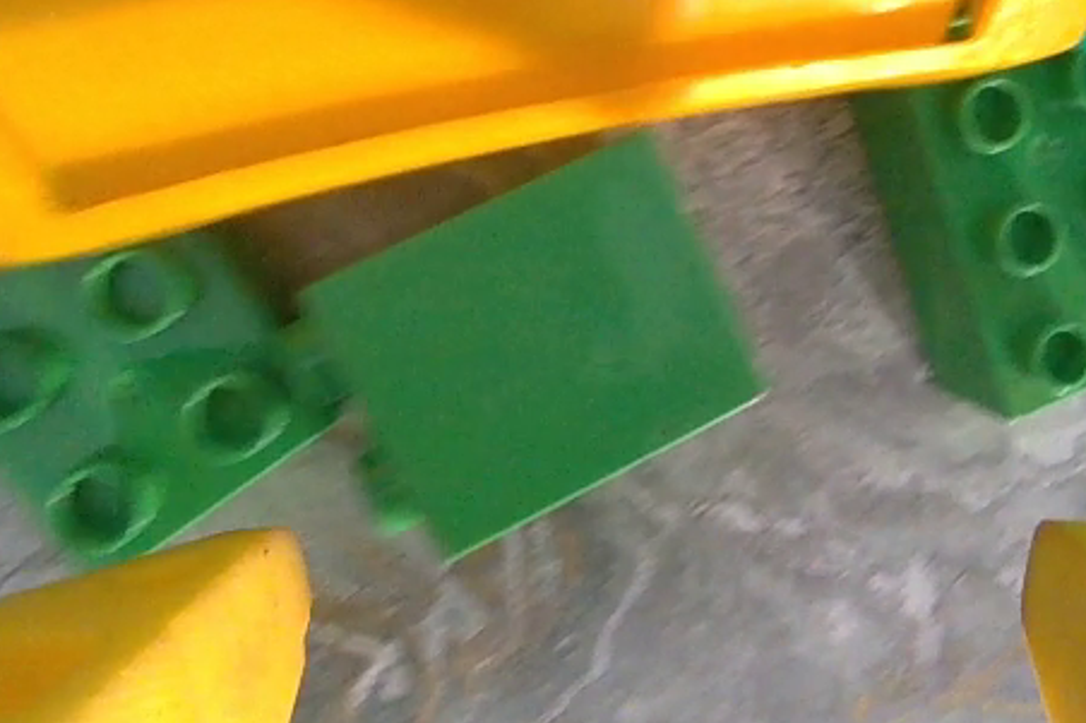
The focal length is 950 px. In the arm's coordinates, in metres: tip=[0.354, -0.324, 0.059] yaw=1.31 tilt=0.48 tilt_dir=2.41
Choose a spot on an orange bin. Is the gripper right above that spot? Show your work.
Orange bin: at (472, 56)
Spot straight below the gripper: (598, 470)
Offset right in the image ≈ -0.019 m
Offset up in the image ≈ 0.051 m
Image right, in the arm's axes = (cos(yaw), sin(yaw)) = (cos(1.31), sin(1.31)) = (0.258, 0.966)
Image up, in the arm's axes = (-sin(yaw), cos(yaw)) = (-0.966, 0.258)
Move = offset right × image right + offset up × image up = -0.019 × (0.258, 0.966) + 0.051 × (-0.966, 0.258) = (-0.054, -0.005) m
Target = tip + move = (0.354, -0.324) + (-0.054, -0.005) = (0.300, -0.329) m
Length of the move = √((-0.054)² + (-0.005)²) = 0.054 m
Lined up (within 0.02 m)? 0.054 ≥ 0.02, so no
